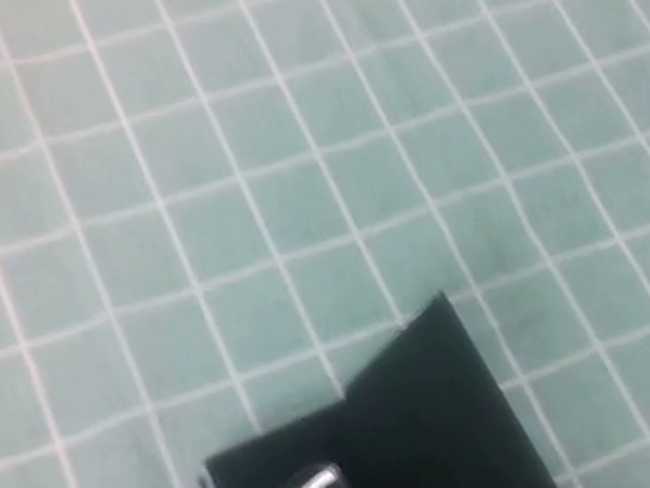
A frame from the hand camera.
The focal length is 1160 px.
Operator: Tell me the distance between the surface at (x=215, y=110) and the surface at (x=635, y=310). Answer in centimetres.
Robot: About 23.0 centimetres, straight-line.
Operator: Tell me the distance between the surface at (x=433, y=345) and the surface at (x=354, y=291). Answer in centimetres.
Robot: About 11.2 centimetres, straight-line.
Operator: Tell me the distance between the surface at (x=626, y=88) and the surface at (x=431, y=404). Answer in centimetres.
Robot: About 27.0 centimetres, straight-line.
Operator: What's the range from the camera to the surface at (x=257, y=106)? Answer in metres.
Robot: The camera is 0.593 metres from the surface at (x=257, y=106).
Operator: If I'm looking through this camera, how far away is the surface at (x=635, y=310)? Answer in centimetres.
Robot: The camera is 55.5 centimetres from the surface at (x=635, y=310).
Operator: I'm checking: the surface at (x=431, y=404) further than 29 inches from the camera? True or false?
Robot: false
